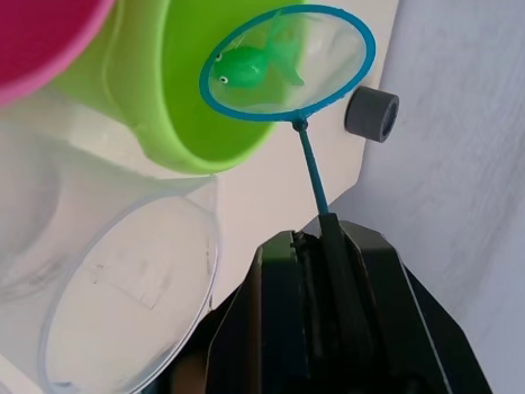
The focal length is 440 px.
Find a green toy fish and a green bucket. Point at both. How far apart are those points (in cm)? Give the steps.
Green toy fish: pixel (240, 66), depth ≈ 17.9 cm
Green bucket: pixel (142, 91), depth ≈ 16.5 cm
Difference in the image plane ≈ 3.8 cm
Depth difference = 17.9 − 16.5 = 1.4 cm
Total distance = √(difference in the image plane² + depth difference²) = √(3.8² + 1.4²) = 4.0 cm
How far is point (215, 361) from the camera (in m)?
0.061
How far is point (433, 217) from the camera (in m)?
0.745
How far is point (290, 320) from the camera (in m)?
0.062
